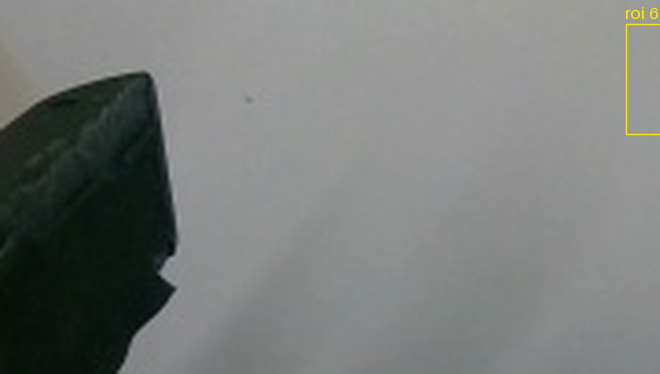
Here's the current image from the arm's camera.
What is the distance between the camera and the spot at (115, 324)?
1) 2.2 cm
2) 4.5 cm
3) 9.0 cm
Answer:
3)
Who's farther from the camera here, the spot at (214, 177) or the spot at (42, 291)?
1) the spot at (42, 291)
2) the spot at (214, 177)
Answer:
2)
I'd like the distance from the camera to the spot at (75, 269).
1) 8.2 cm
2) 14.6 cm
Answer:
1)
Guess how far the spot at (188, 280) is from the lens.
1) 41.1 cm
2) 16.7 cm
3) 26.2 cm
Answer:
2)
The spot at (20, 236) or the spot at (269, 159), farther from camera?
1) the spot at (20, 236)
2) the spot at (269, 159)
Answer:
2)
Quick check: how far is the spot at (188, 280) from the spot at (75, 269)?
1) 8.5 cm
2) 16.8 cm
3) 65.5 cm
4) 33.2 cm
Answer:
1)
